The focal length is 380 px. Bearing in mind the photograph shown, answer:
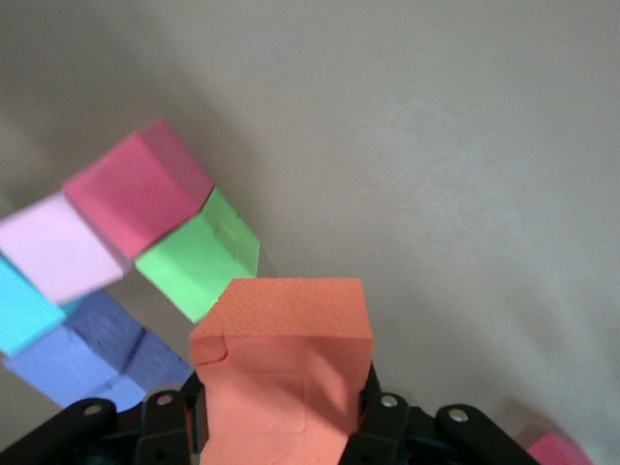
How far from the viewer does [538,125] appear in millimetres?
283

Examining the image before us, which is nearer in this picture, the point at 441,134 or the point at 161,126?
the point at 161,126

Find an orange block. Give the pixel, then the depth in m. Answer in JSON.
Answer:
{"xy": [286, 368], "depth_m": 0.124}

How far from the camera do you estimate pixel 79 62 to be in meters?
0.250

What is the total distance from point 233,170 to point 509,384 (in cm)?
35.5

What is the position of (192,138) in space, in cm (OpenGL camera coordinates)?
(-8.9, 7.2, -27.5)

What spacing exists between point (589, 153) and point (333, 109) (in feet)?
0.677

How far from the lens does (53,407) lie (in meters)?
0.374

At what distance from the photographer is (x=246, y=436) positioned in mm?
129

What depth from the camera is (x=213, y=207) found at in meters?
0.264

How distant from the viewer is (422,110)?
0.900ft

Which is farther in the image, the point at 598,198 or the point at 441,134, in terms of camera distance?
the point at 598,198

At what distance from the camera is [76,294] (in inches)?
10.08

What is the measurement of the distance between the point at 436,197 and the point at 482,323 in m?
0.142

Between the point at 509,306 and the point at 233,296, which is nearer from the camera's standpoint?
the point at 233,296

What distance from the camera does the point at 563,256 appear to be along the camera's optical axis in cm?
33.2

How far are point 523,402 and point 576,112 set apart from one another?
30.4cm

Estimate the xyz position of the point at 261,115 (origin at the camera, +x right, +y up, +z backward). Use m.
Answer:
(-0.037, 0.087, -0.270)
